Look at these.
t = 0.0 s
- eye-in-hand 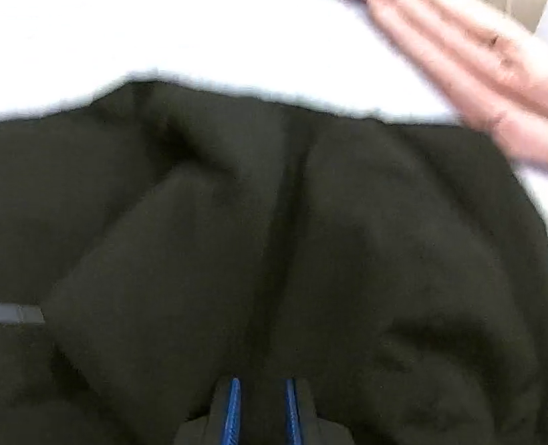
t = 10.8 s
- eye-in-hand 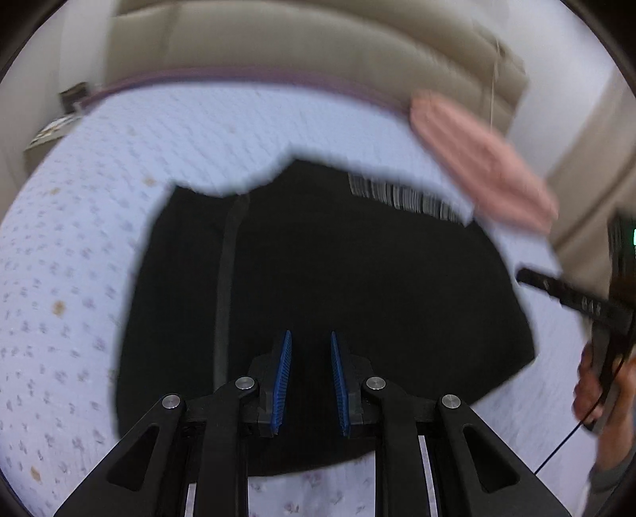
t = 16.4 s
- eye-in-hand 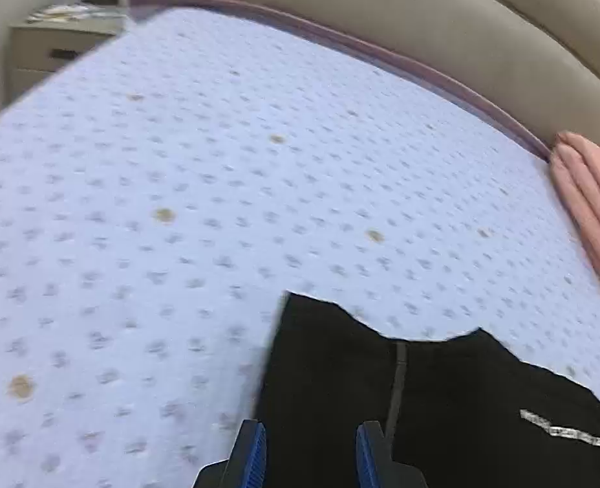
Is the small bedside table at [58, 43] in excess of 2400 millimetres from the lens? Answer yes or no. No
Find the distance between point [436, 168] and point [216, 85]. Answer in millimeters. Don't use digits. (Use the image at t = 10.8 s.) Seven hundred eighty-four millimetres
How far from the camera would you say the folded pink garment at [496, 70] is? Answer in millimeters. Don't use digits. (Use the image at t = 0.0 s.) Five hundred ninety millimetres
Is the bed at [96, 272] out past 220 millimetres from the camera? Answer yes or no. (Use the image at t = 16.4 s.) Yes
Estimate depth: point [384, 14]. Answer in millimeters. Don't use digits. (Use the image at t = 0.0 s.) Eight hundred sixteen millimetres
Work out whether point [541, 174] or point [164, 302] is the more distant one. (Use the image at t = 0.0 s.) Point [541, 174]
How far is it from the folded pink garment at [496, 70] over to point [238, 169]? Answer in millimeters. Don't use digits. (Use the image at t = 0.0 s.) Six hundred thirteen millimetres
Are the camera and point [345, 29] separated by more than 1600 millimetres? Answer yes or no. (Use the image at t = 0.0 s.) No
